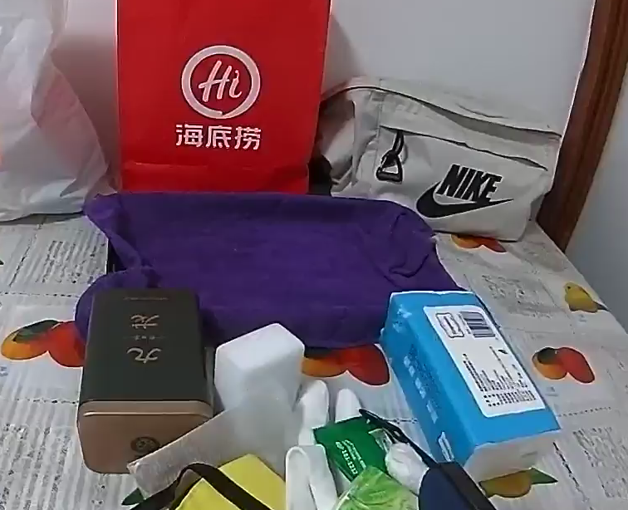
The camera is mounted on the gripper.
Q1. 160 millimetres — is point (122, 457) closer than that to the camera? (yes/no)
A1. No

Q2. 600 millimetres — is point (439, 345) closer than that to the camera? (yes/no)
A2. Yes

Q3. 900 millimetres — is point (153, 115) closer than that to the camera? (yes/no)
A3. Yes

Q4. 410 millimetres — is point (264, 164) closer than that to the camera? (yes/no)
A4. No

